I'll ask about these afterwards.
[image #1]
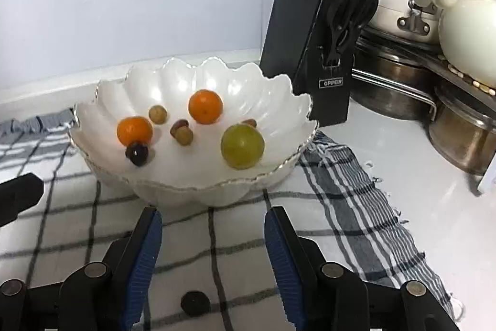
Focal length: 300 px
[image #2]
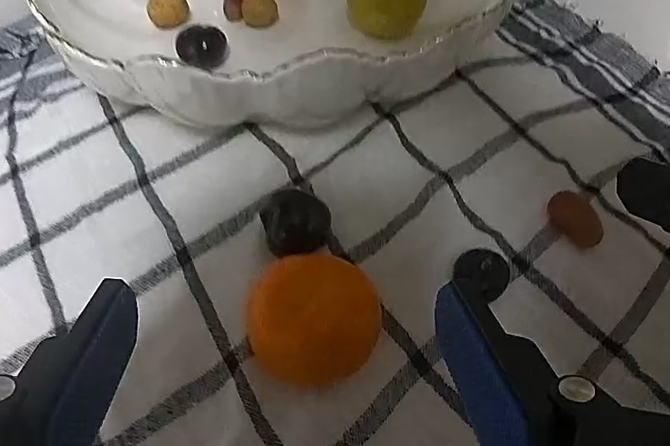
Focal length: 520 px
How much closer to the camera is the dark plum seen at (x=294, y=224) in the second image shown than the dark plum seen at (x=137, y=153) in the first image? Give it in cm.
13
